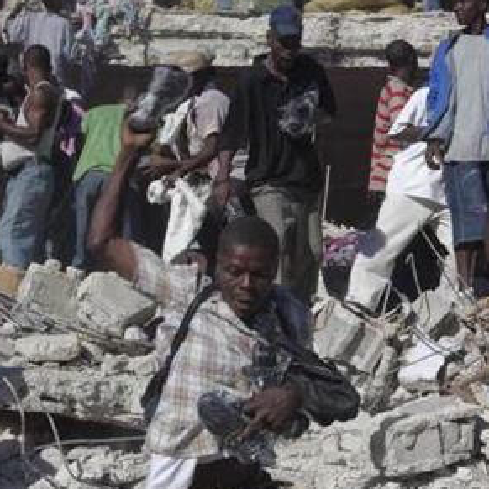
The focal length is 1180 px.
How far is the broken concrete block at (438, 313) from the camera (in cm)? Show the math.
Edges: (436, 287), (436, 340)
True size ≈ 28.4 cm
Size in the image = 340 - 287 = 53 px
Depth = focal length * true size / size in the image = 1180 * 28.4 / 53 = 632.3 cm
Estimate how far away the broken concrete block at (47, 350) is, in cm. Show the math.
Edges: (14, 349), (81, 348)
True size ≈ 34.0 cm
Size in the image = sqrt((81 - 14)^2 + (349 - 348)^2) = 67 px
Depth = focal length * true size / size in the image = 1180 * 34.0 / 67 = 598.8 cm
